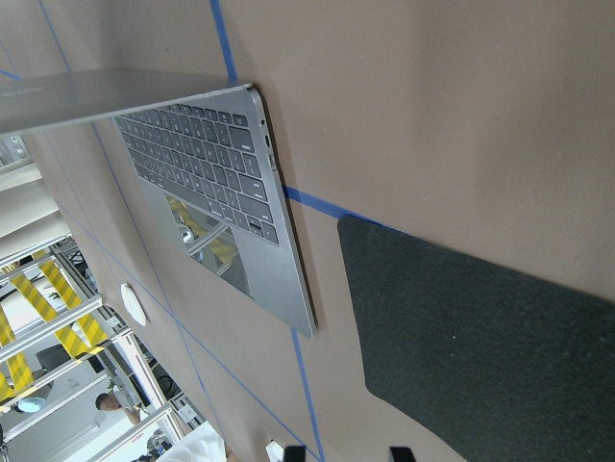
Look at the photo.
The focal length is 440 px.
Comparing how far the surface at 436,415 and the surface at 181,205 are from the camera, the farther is the surface at 181,205.
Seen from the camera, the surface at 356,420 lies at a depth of 0.408 m.
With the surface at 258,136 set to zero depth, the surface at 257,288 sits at 0.127 m.
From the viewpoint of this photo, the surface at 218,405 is 0.883 m away.
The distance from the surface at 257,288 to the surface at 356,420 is 0.152 m.
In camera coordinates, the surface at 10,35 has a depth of 0.735 m.
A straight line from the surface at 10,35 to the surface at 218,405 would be 0.761 m long.
